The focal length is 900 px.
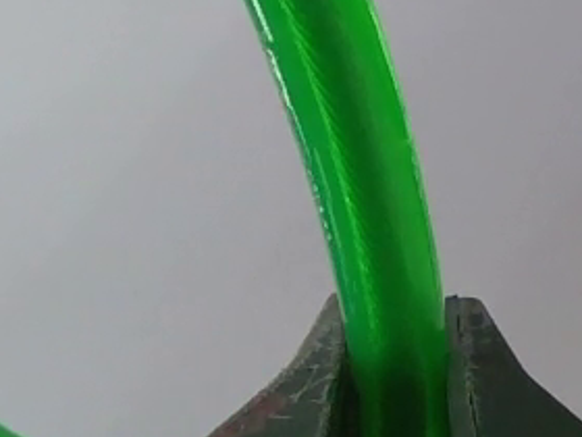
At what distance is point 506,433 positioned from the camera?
0.09 m

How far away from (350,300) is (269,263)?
594 millimetres

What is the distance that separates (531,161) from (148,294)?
322mm

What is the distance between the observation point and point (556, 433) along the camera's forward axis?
85 millimetres

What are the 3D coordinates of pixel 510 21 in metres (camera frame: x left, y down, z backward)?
(-0.188, -0.168, -0.748)

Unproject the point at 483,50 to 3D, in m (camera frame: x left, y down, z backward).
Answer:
(-0.164, -0.142, -0.745)

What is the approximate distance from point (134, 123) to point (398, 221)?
62.4 centimetres

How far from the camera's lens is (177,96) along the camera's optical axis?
2.344ft

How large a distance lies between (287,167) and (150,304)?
145 mm

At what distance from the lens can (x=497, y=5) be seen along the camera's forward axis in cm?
75.0

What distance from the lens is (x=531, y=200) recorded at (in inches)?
28.56

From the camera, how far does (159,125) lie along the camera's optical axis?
2.337 feet

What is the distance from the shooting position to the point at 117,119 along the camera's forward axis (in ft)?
2.34

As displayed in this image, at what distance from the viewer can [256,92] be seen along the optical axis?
0.71 meters

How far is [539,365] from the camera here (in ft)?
2.32

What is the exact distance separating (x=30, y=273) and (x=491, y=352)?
2.052ft

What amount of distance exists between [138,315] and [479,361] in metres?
0.61

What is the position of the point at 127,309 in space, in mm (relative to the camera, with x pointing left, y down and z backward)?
(116, 66, -698)
